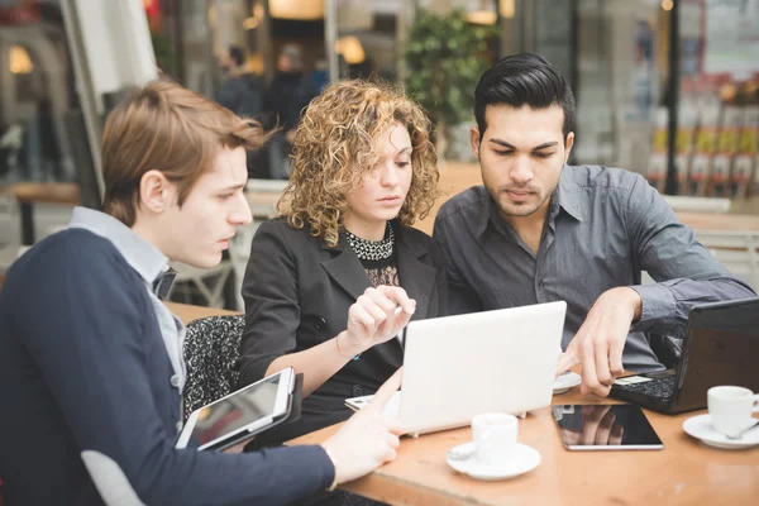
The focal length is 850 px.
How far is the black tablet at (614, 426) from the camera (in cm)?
164.1
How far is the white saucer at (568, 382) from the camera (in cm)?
191.7
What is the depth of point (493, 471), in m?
1.448
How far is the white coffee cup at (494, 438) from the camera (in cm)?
144.3
